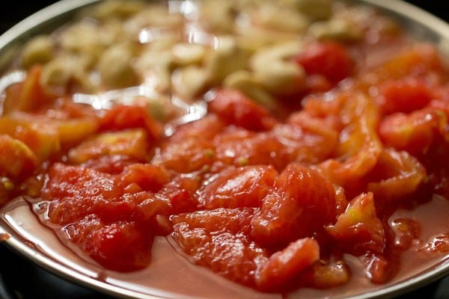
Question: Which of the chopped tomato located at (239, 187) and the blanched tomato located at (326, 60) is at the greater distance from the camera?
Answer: The blanched tomato.

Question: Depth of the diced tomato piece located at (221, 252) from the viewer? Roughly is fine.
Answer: About 335 mm.

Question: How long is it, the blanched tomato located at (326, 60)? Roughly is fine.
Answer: About 28 mm.

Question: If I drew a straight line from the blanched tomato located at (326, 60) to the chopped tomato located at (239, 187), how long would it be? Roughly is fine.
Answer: About 122 mm.

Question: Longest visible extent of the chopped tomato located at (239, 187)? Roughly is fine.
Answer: About 31 mm.

